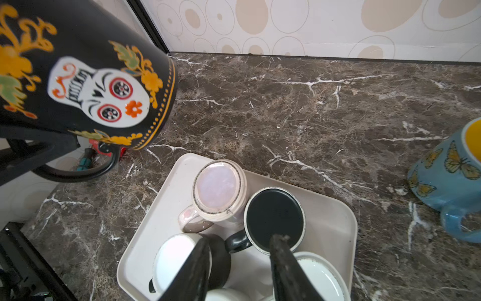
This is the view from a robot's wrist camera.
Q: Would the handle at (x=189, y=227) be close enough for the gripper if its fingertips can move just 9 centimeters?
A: No.
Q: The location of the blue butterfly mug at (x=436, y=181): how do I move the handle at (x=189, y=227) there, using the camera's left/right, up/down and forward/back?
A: 34.5 centimeters to the right, 7.2 centimeters up and 3.0 centimeters back.
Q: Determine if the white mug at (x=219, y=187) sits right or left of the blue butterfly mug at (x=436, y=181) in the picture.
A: Left.
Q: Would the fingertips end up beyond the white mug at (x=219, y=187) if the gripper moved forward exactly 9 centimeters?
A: No.
